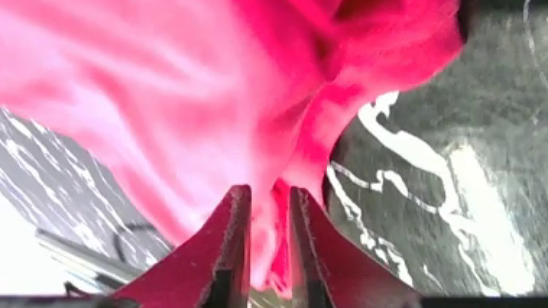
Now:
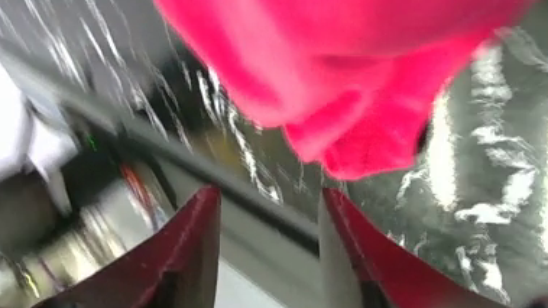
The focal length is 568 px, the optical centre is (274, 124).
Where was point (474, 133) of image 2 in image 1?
[360, 243]
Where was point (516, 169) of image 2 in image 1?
[396, 264]
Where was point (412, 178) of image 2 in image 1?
hidden
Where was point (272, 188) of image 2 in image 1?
out of view
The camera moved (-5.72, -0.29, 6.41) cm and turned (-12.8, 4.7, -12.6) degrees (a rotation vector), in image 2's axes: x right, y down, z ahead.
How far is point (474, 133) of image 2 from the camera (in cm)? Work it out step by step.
Same point in image 1: (360, 243)
Lens distortion: small
Corrected for the turn = (360, 243) rotated by (12.8, -4.7, 12.6) degrees = (298, 125)
Parallax in x = 298 - 474 = -176 px
Pixels from centre = 298 - 274 = 24 px
Depth = (focal length * move right - pixels from centre * move ahead) / parallax = (568 * (-5.72) - 24 * 6.41) / (-176) = (-3248.96 - 153.84) / (-176) = -3402.8 / (-176) = 19.3 cm
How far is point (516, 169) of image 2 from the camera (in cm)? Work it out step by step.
Same point in image 1: (396, 264)
Lens distortion: small
Corrected for the turn = (396, 264) rotated by (12.8, -4.7, 12.6) degrees = (327, 151)
Parallax in x = 327 - 516 = -189 px
Pixels from centre = 327 - 274 = 53 px
Depth = (focal length * move right - pixels from centre * move ahead) / parallax = (568 * (-5.72) - 53 * 6.41) / (-189) = (-3248.96 - 339.73) / (-189) = -3588.69 / (-189) = 19.0 cm
